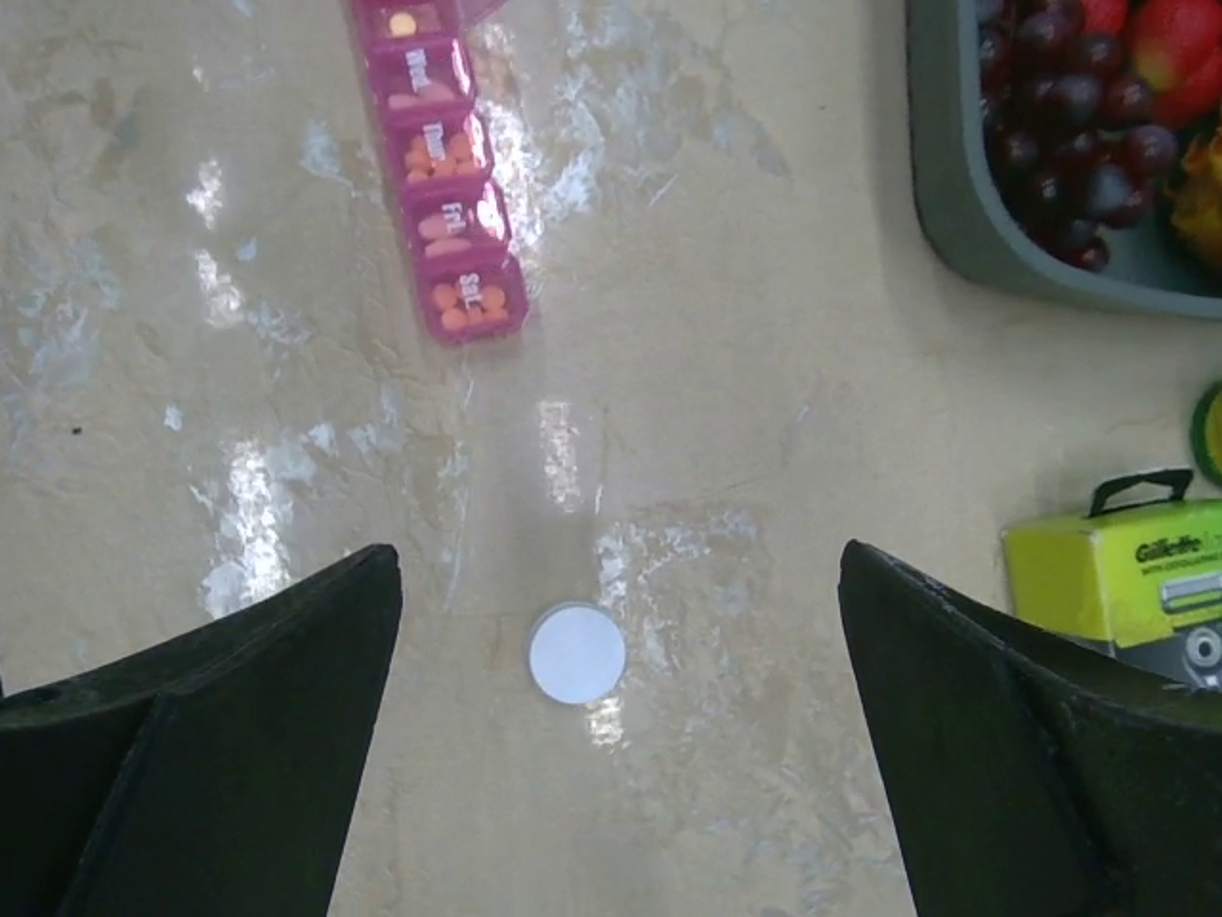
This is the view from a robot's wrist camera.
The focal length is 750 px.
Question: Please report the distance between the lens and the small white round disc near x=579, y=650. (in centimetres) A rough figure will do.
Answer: 30 centimetres.

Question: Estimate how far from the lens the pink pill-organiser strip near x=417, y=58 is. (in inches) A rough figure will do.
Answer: 11 inches.

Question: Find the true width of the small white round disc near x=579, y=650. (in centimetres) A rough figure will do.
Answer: 4 centimetres.

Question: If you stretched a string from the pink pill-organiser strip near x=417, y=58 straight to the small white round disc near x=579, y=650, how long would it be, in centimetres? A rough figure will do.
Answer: 24 centimetres.

